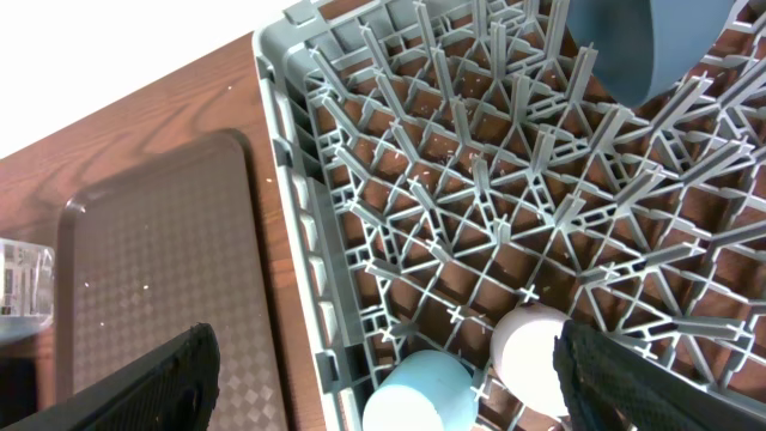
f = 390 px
fingers -> the blue cup @ (424, 401): lateral, vertical, depth? Give it in mm. A rough figure will do. Answer: About 30 millimetres right, 154 millimetres down and 114 millimetres forward.
Which way, and how far, should the hand shift sideways to be centered on the grey rack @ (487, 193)? Give it in mm. A rough figure will do. Answer: Should be 100 millimetres right.
How much approach distance remains between the fingertips and the grey rack? Give it in mm. A rough figure will do. Answer: 269 millimetres from the fingertips.
